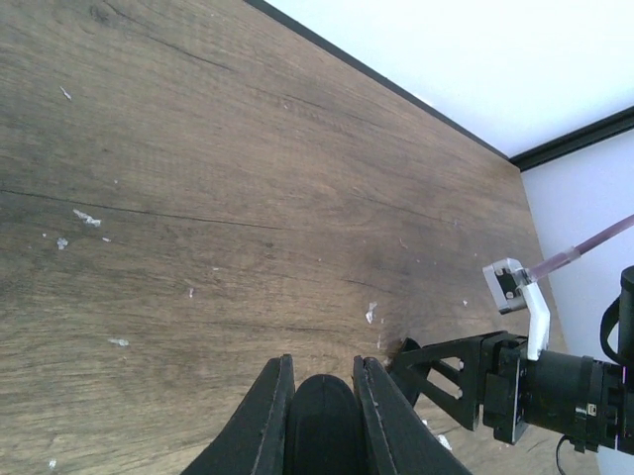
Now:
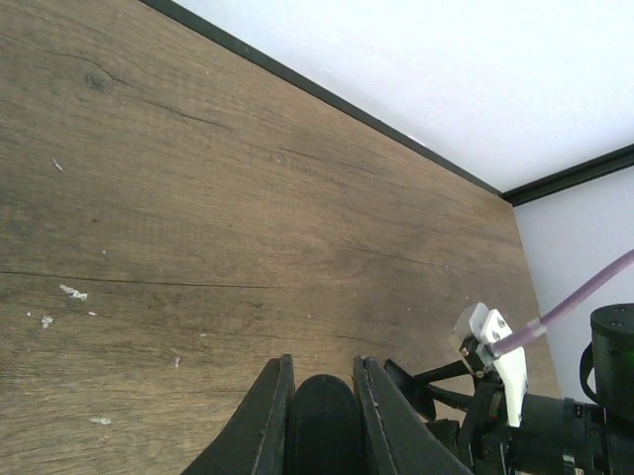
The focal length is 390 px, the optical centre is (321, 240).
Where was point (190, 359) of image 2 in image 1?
[204, 291]
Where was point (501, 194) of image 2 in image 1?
[508, 159]
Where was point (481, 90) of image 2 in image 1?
[490, 42]
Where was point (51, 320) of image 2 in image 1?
[66, 242]
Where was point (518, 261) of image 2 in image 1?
[526, 224]
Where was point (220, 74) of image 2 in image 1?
[225, 18]
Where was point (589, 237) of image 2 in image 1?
[598, 199]
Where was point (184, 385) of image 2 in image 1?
[199, 315]
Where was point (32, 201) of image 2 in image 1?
[42, 126]
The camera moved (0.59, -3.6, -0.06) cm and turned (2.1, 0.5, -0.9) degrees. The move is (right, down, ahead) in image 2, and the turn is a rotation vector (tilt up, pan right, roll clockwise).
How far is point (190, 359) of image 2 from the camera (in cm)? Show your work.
Same point in image 1: (204, 291)
Lens distortion: small
With the camera's turn undone = (204, 291) rotated by (-2.1, -0.5, 0.9) degrees = (199, 304)
Shift in y = 304 − 359 = -55 px
Pixels from centre = 304 − 240 = 64 px
Depth = (focal length × move down − pixels from centre × move ahead) ÷ shift = (390 × (-3.6) − 64 × (-0.06)) ÷ (-55) = (-1404 − (-3.84)) ÷ (-55) = -1400.16 ÷ (-55) = 25.5 cm
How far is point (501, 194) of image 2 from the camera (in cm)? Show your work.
Same point in image 1: (508, 159)
Lens distortion: small
With the camera's turn undone = (508, 159) rotated by (-2.1, -0.5, 0.9) degrees = (504, 177)
Shift in y = 177 − 194 = -17 px
Pixels from centre = 177 − 240 = -63 px
Depth = (focal length × move down − pixels from centre × move ahead) ÷ shift = (390 × (-3.6) − (-63) × (-0.06)) ÷ (-17) = (-1404 − 3.78) ÷ (-17) = -1407.78 ÷ (-17) = 82.8 cm
